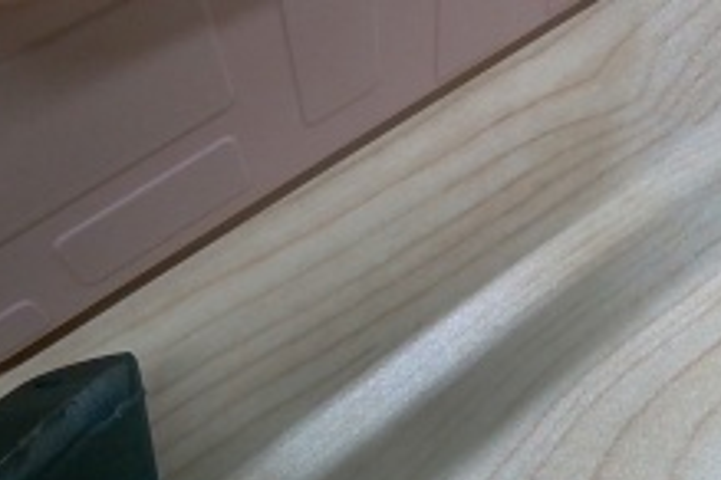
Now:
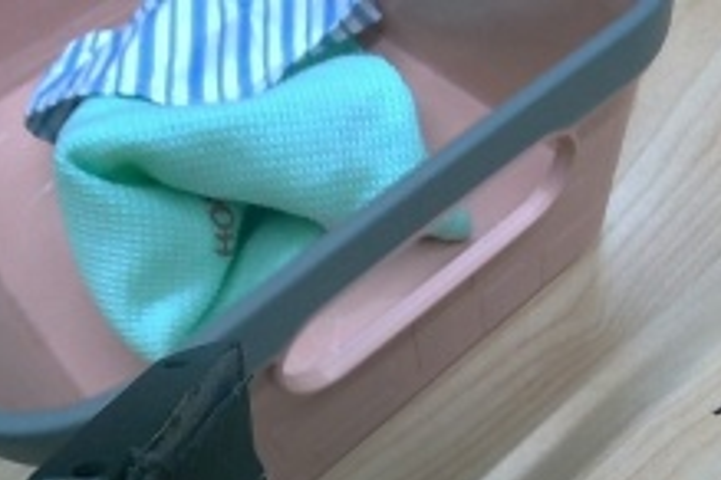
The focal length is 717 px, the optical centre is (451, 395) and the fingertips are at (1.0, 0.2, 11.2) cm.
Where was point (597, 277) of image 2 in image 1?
[644, 23]
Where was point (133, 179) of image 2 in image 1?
out of view
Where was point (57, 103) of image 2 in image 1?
out of view
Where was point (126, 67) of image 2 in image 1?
out of view
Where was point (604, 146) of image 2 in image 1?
out of view
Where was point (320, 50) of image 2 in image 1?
out of view
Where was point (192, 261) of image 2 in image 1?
out of view
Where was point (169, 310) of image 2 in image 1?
out of view
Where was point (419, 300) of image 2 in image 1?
out of view
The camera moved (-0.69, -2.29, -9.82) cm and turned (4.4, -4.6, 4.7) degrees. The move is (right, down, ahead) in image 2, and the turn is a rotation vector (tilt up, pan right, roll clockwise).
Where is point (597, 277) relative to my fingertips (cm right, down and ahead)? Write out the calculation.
Match in image 1: (644, 23)
Lens distortion: small
Without the rotation = (644, 23) rotated by (-4.4, 4.6, -4.7) degrees = (670, 66)
Disparity in y = 66 − 277 = -211 px
Pixels from centre = 66 − 395 = -329 px
Depth = (focal length × move down − pixels from centre × move ahead) ÷ disparity = (717 × (-2.29) − (-329) × (-9.82)) ÷ (-211) = (-1641.93 − 3230.78) ÷ (-211) = -4872.71 ÷ (-211) = 23.1 cm
Right of the camera = (x − centre x) × depth ÷ focal length = (597 − 451) × 23.1 ÷ 717 = 4.7 cm
Down from the camera = (y − centre y) × depth ÷ focal length = (277 − 395) × 23.1 ÷ 717 = -3.8 cm
Offset = (right, down, depth) − fingertips = (4.7, -3.8, 23.1) − (1.0, 0.2, 11.2) = (3.7, -4.0, 11.9) cm
Would the fingertips close on that exact spot? no
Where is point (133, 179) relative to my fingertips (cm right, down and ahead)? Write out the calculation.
Match in image 1: out of view, so can't triangulate
Estimated depth ≈ 20.2 cm
Right of the camera = (x − centre x) × depth ÷ focal length = (133 − 451) × 20.2 ÷ 717 = -9.0 cm
Down from the camera = (y − centre y) × depth ÷ focal length = (179 − 395) × 20.2 ÷ 717 = -6.1 cm
Offset = (right, down, depth) − fingertips = (-9.0, -6.1, 20.2) − (1.0, 0.2, 11.2) = (-10.0, -6.3, 9.0) cm
Would the fingertips close on that exact spot? no
